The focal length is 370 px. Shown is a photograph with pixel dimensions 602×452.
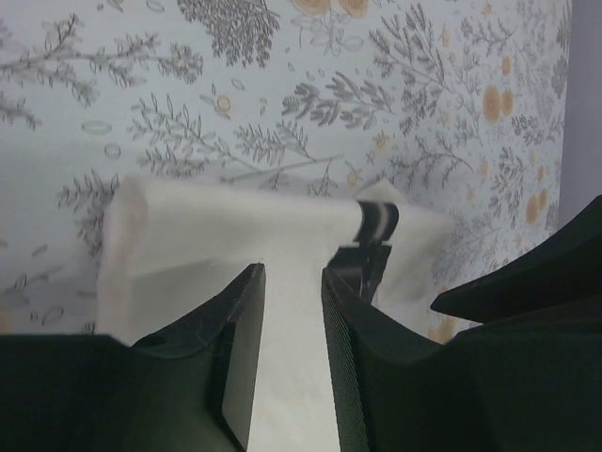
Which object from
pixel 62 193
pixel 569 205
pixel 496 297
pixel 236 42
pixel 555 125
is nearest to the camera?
pixel 62 193

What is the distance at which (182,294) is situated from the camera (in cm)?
16.6

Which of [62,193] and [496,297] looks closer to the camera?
[62,193]

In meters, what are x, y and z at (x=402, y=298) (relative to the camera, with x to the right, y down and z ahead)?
(0.081, 0.051, 0.274)

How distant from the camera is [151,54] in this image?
0.552 feet

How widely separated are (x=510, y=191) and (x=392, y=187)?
0.244 m

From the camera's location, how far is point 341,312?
3.70 inches

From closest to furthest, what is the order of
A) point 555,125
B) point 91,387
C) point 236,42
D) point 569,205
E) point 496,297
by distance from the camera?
point 91,387
point 236,42
point 496,297
point 555,125
point 569,205

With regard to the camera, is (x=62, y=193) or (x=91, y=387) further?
(x=62, y=193)

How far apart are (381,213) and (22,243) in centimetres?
18.0

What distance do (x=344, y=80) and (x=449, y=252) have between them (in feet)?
0.660

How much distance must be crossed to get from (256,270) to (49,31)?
124 millimetres

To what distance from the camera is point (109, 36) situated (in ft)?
0.514

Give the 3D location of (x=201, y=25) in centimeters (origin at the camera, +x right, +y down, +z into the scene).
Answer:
(-4.6, -10.1, 18.2)

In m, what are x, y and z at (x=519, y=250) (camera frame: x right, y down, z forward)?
(0.291, 0.026, 0.470)

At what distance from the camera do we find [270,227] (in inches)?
7.01

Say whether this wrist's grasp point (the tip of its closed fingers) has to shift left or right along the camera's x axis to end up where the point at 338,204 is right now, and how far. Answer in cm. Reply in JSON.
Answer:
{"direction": "right", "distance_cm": 2.6}

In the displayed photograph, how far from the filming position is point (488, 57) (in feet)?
1.226

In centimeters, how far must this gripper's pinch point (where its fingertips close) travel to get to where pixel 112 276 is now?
7.3

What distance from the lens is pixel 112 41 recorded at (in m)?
0.158

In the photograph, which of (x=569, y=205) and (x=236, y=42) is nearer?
(x=236, y=42)

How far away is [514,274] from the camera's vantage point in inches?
8.65

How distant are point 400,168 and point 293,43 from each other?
129 mm

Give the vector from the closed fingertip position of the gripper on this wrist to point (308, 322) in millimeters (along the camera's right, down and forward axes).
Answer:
(10, 34, 58)

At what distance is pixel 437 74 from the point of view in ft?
1.041

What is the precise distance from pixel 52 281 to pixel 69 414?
0.147 meters

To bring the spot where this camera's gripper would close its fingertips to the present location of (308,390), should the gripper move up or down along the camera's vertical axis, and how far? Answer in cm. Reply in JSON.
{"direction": "down", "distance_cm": 7.4}
